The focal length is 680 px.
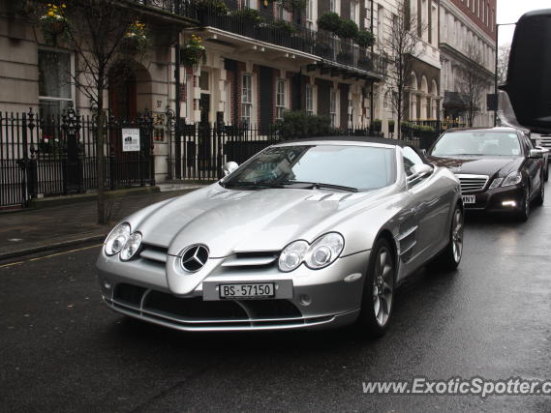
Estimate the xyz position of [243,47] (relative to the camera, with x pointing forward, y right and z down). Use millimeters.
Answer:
(22860, -1067, -5308)

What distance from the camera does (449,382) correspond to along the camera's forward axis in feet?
12.9

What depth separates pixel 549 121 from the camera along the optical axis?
244cm

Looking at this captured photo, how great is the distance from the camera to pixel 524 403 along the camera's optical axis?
364 centimetres

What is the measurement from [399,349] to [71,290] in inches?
131

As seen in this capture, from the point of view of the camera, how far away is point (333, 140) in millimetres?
6442

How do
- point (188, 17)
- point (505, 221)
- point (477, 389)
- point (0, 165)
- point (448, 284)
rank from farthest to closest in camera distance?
1. point (188, 17)
2. point (0, 165)
3. point (505, 221)
4. point (448, 284)
5. point (477, 389)

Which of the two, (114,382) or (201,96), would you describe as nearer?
(114,382)

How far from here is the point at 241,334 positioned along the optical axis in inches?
190

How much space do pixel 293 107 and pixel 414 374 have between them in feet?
78.7

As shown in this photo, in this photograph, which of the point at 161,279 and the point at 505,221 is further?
the point at 505,221

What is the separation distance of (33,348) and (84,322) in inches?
26.0

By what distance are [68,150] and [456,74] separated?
154 feet

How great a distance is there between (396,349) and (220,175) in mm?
14751

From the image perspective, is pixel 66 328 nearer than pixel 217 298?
No

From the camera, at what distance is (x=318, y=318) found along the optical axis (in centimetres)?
428

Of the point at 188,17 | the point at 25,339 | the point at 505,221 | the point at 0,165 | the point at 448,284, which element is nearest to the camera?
the point at 25,339

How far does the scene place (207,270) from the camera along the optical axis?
426 centimetres

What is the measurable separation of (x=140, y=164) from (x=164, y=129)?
301 cm

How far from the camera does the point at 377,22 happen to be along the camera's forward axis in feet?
118

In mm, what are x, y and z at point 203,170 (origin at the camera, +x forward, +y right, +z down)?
(18622, -1949, -975)

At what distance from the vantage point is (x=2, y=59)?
14092 millimetres

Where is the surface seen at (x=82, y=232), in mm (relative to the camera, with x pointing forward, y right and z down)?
(9921, -2786, 378)
